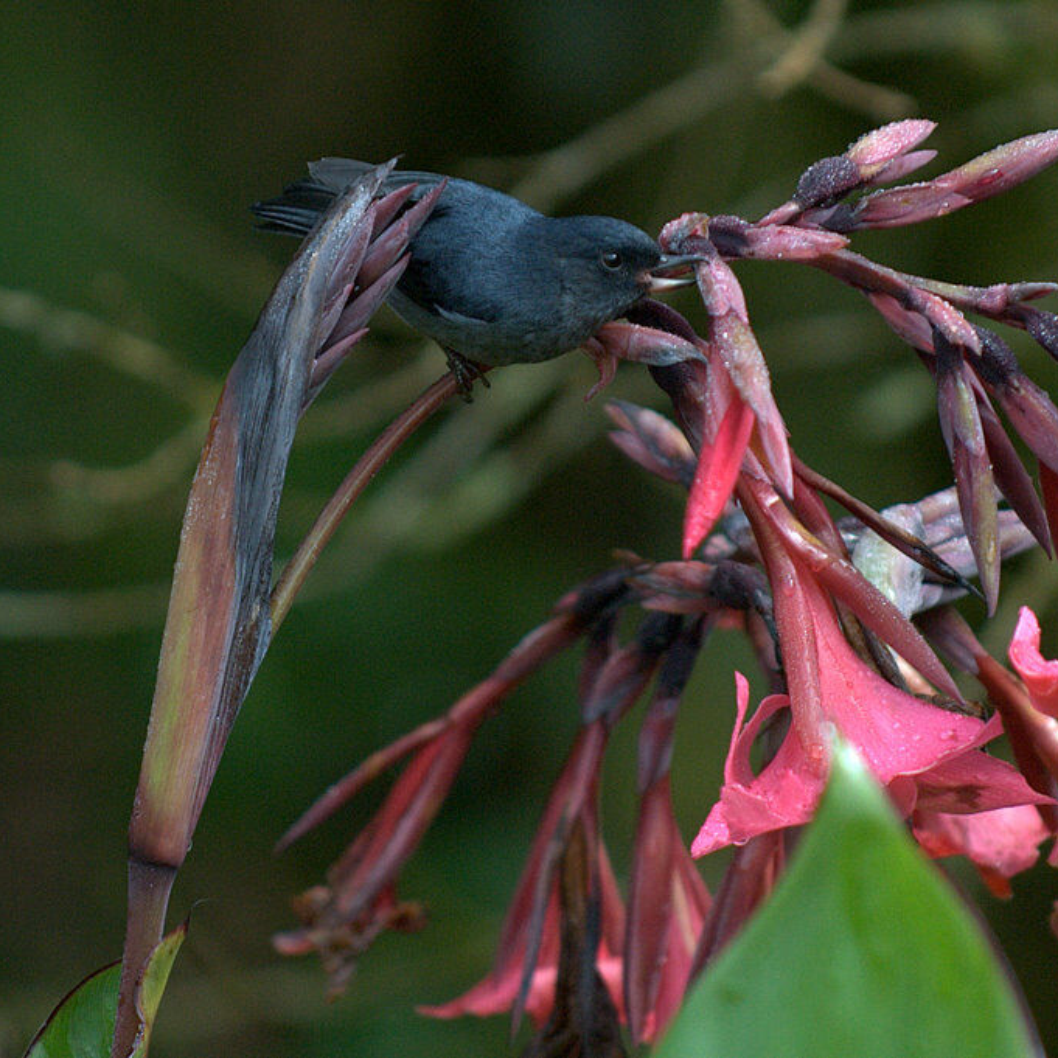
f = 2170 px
Prompt: Hey, how wide's the slaty gray bird at (496, 266)? Roughly is fine.
Response: Looks like 5 cm.

Prompt: how long the elongated tubular flower at (420, 796) in real life
Roughly is fine.
Response: I'd put the elongated tubular flower at (420, 796) at 16 cm.

Prompt: closer to camera: the elongated tubular flower at (420, 796) or the slaty gray bird at (496, 266)?
Response: That's the slaty gray bird.

